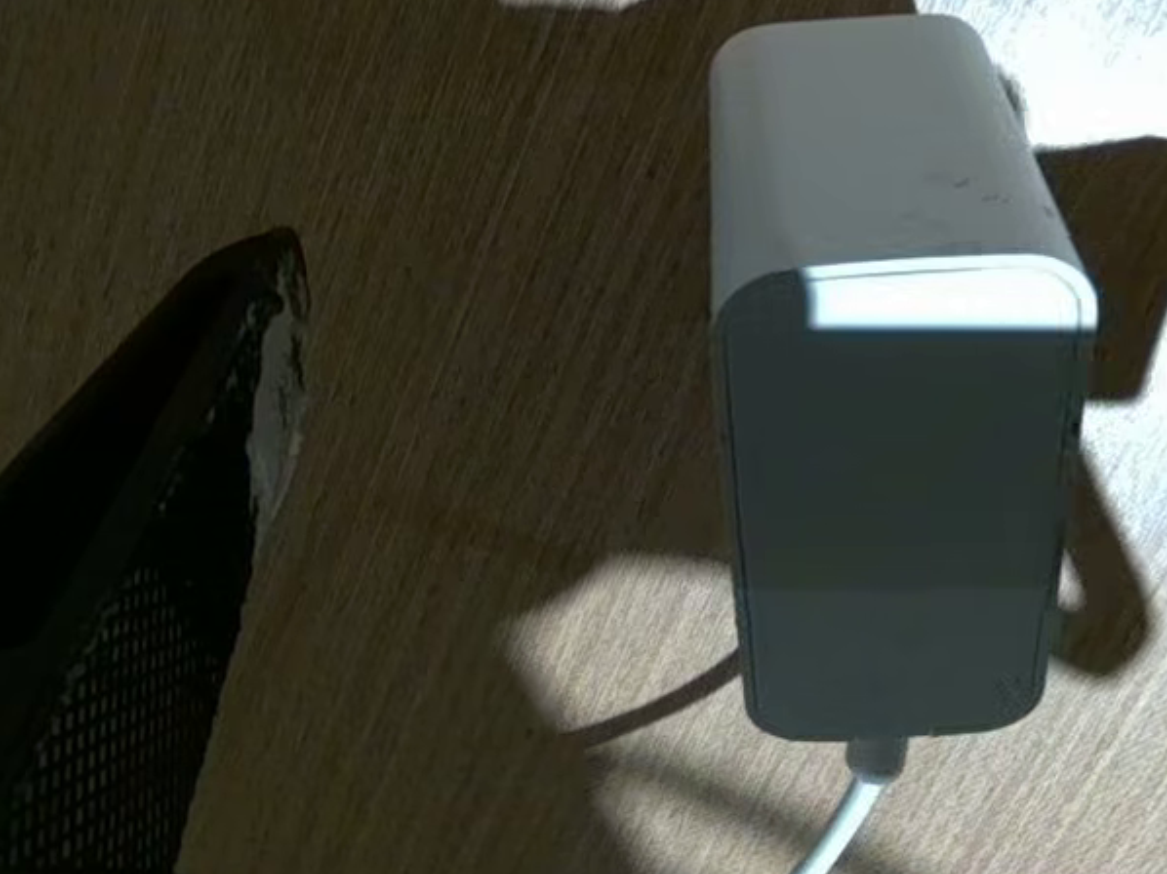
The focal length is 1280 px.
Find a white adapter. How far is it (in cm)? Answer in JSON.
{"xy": [902, 281], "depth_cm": 8.8}
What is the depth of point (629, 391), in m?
0.152
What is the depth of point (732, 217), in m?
0.098
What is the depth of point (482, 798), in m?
0.172
